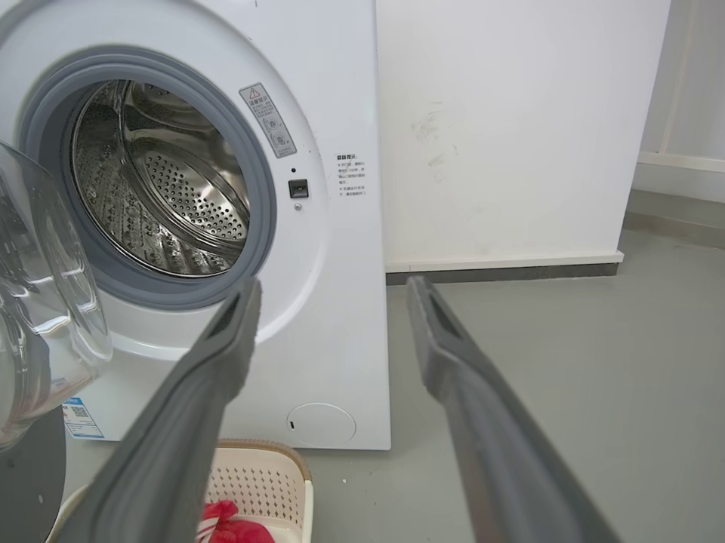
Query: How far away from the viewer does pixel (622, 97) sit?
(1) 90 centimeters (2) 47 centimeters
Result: (1) 90 centimeters
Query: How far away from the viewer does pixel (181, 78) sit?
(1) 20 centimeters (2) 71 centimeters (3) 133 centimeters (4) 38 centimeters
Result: (4) 38 centimeters
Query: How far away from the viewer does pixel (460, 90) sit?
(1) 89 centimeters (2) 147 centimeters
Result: (1) 89 centimeters
